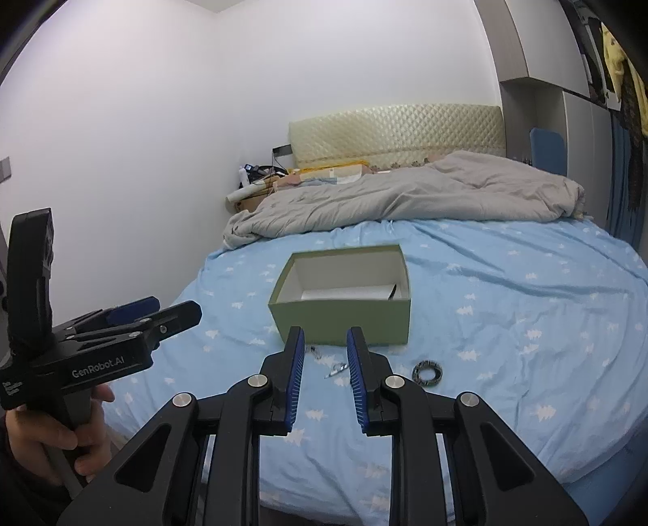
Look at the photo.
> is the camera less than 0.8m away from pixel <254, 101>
no
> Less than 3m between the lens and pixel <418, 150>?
yes
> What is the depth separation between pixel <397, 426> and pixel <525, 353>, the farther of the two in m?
0.245m more distance.
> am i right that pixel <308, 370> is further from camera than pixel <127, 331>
yes
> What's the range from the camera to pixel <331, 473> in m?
Roughly 0.246m.
